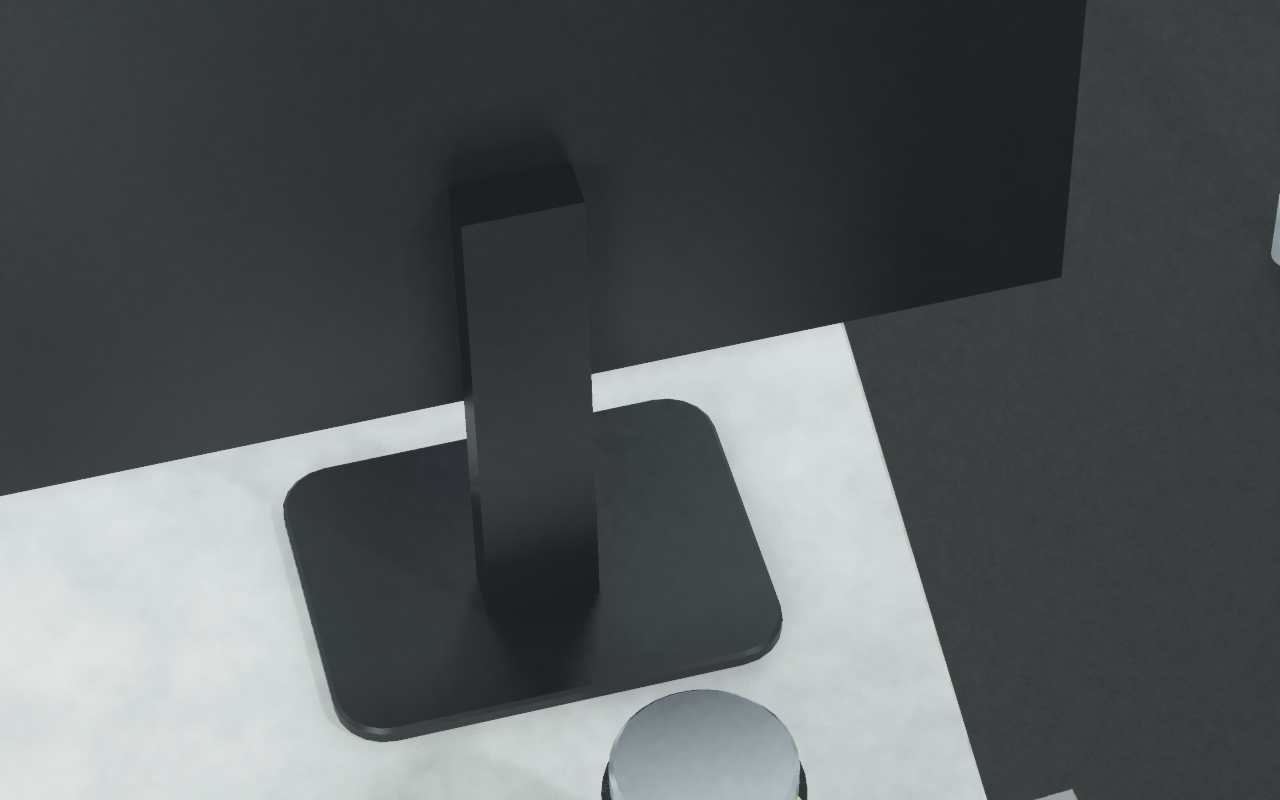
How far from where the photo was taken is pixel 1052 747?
2.693m

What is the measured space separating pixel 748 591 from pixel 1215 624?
88.9 centimetres

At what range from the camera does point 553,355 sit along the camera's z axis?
1807 mm

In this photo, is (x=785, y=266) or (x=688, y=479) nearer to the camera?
(x=785, y=266)

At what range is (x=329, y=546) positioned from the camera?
77.33 inches

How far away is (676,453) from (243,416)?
0.266 meters

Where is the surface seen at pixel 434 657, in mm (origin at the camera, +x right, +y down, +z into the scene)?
(-98, 123, 1918)

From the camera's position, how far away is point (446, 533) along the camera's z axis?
77.50 inches

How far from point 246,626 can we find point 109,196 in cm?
31.4

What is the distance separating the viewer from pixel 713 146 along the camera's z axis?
69.84 inches

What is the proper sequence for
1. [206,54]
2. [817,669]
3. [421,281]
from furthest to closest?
[817,669] > [421,281] > [206,54]

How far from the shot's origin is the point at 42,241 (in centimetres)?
171.0

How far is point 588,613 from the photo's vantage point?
1.934 m

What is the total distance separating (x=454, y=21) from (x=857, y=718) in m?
0.421

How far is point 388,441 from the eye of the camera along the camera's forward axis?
6.633 feet

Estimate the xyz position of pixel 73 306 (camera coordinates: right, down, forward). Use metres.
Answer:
(-0.245, -0.041, 1.744)

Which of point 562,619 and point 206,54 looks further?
point 562,619
